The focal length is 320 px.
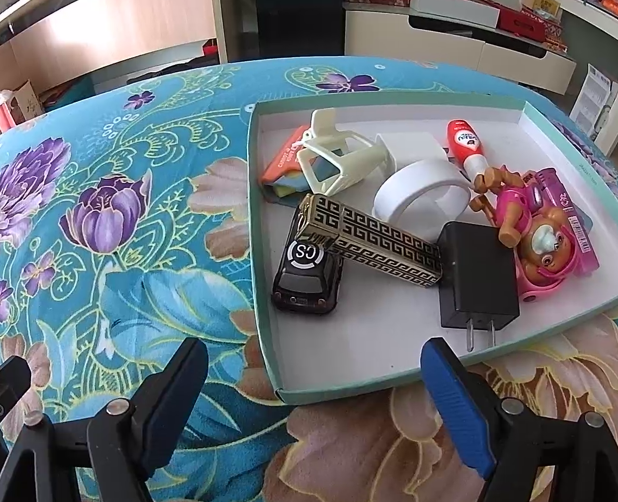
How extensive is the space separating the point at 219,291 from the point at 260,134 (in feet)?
0.48

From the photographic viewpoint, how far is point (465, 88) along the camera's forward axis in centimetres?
32.1

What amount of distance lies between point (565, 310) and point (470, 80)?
32.3 centimetres

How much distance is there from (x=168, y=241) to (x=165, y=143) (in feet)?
0.41

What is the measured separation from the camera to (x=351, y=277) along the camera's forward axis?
175 mm

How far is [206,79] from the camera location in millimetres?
332

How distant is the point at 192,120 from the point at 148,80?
16.3cm

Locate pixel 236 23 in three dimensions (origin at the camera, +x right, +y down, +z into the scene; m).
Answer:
(-0.286, -0.891, 0.993)

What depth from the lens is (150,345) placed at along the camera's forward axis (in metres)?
0.15

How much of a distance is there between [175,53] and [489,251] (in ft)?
5.49

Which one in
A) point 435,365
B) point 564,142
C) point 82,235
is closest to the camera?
point 435,365

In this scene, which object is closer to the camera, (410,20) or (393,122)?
(393,122)

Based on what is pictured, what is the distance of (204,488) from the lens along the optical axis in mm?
109

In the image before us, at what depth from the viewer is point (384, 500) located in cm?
10.5

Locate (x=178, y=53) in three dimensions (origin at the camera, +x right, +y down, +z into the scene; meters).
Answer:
(-0.651, -0.985, 1.265)

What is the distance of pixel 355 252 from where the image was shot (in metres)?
0.15

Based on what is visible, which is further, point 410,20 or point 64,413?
point 410,20

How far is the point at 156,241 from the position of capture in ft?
0.65

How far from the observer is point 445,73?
34.0cm

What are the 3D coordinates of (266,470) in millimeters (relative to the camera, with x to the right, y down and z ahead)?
(-19, 97, 116)

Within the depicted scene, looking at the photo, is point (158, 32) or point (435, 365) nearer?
point (435, 365)

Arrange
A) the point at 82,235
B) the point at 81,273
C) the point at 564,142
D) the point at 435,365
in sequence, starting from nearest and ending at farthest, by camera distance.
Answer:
the point at 435,365 → the point at 81,273 → the point at 82,235 → the point at 564,142

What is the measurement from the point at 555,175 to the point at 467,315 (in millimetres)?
139
